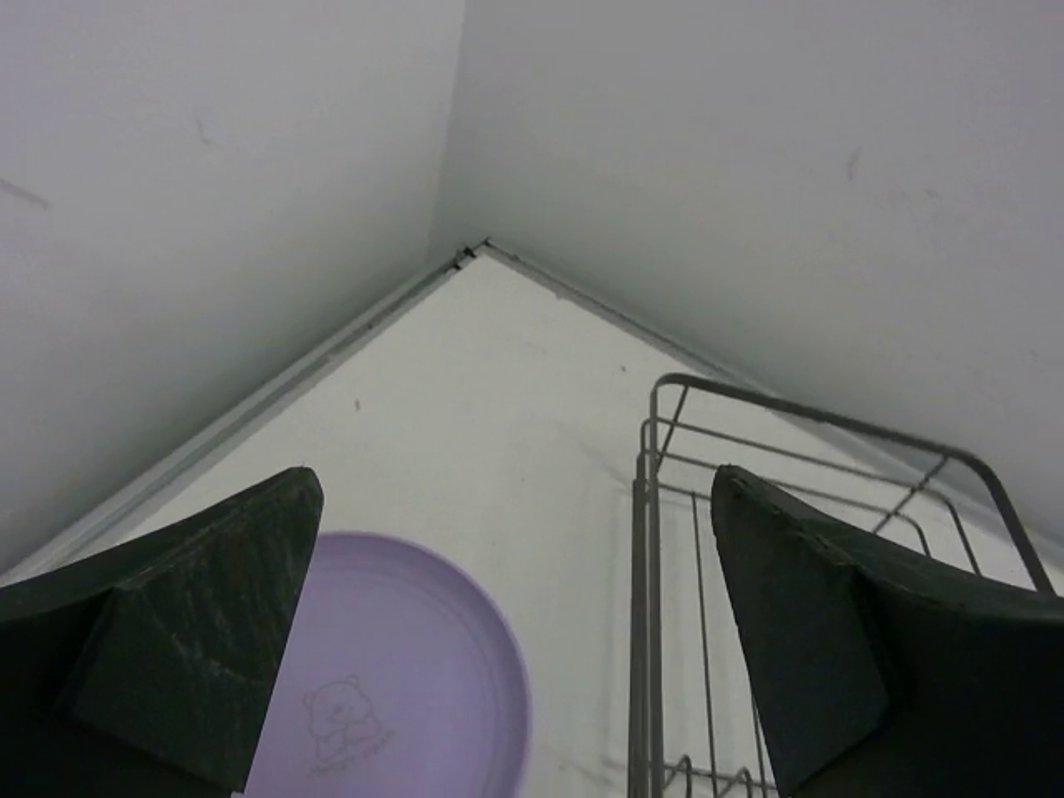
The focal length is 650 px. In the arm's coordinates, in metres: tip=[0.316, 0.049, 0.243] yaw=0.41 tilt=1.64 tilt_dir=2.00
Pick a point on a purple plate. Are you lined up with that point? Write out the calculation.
Purple plate: at (401, 707)
Where the gripper would land if it went straight down: (418, 768)
Offset right in the picture: about -0.013 m
Offset up in the picture: about 0.028 m
Picture right, in the arm's axes = (cos(yaw), sin(yaw)) = (cos(0.41), sin(0.41)) = (0.917, 0.399)
Picture up, in the arm's axes = (-sin(yaw), cos(yaw)) = (-0.399, 0.917)
Move = offset right * picture right + offset up * picture up = -0.013 * (0.917, 0.399) + 0.028 * (-0.399, 0.917) = (-0.023, 0.020) m
Target = tip + move = (0.316, 0.049) + (-0.023, 0.020) = (0.293, 0.069) m
Length of the move = sqrt((-0.023)^2 + 0.020^2) = 0.030 m
Lined up (within 0.02 m)? 0.030 >= 0.02, so no
